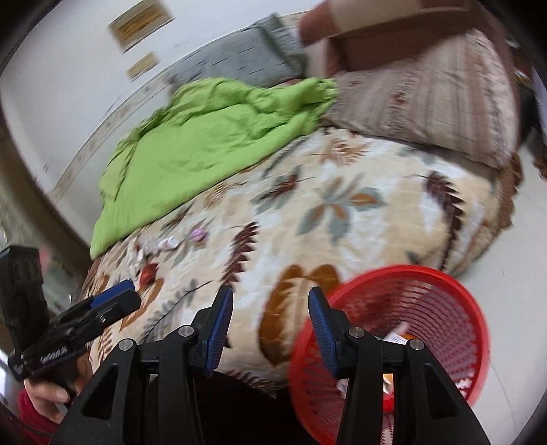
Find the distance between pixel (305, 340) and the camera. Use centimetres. 20.3 centimetres
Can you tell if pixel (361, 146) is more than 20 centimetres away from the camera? yes
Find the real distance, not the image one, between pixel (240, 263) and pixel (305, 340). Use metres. 0.178 metres
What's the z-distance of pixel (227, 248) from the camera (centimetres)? 39.3 centimetres
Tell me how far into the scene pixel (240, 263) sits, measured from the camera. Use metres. 0.344 metres
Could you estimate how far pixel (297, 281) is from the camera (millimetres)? 276 millimetres
